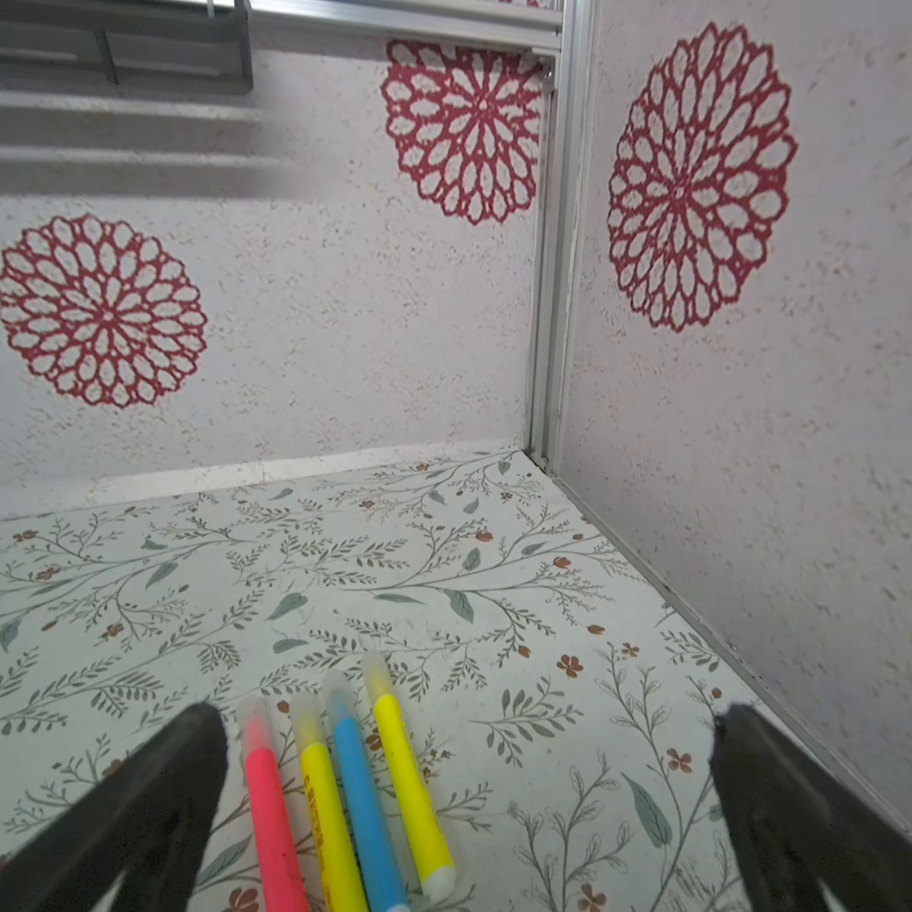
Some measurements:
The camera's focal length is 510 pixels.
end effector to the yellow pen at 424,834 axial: 2.8 inches
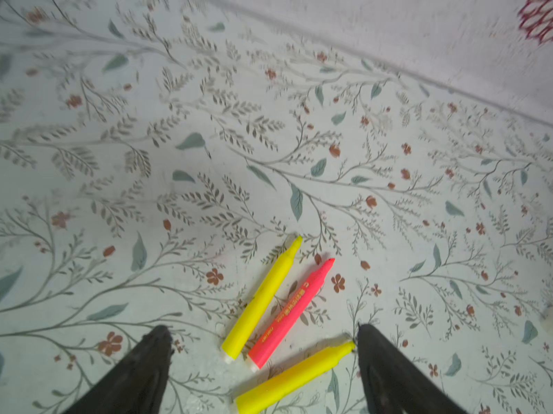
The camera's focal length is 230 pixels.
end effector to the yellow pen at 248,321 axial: 3.0 inches
